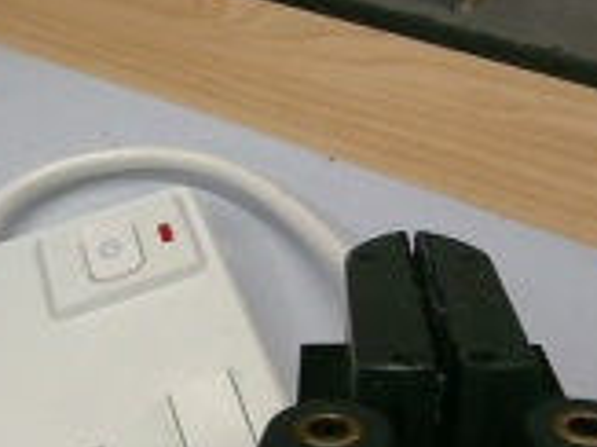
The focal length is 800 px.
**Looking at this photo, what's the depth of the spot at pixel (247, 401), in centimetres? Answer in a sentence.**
From the viewpoint of this photo, the spot at pixel (247, 401) is 16.9 centimeters away.

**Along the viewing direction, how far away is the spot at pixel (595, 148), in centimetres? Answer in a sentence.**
The depth of the spot at pixel (595, 148) is 28.0 centimeters.

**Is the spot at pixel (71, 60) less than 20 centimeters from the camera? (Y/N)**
N

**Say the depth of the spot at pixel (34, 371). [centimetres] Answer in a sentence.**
From the lens, the spot at pixel (34, 371) is about 18.0 centimeters away.

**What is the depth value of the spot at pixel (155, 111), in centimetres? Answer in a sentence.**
The z-distance from the camera to the spot at pixel (155, 111) is 28.4 centimeters.

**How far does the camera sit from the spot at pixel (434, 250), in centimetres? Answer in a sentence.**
The spot at pixel (434, 250) has a depth from the camera of 10.5 centimeters.

